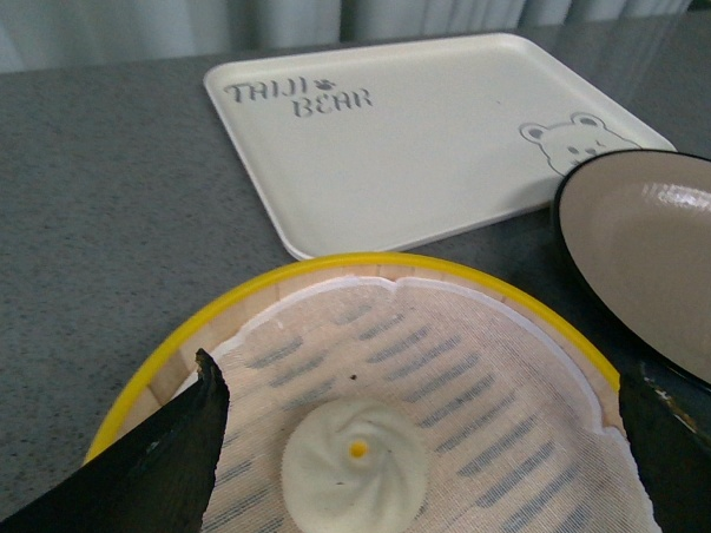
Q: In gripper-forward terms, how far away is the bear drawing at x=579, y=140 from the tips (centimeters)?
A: 37.8 centimeters
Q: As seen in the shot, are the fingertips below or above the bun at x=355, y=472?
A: above
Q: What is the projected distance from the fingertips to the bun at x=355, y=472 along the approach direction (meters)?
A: 0.039 meters
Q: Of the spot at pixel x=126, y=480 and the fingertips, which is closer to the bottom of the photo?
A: the spot at pixel x=126, y=480
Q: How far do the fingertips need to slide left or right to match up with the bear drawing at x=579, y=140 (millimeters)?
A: 184 millimeters right
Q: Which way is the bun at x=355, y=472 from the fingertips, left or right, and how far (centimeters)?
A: 1.7 centimeters left
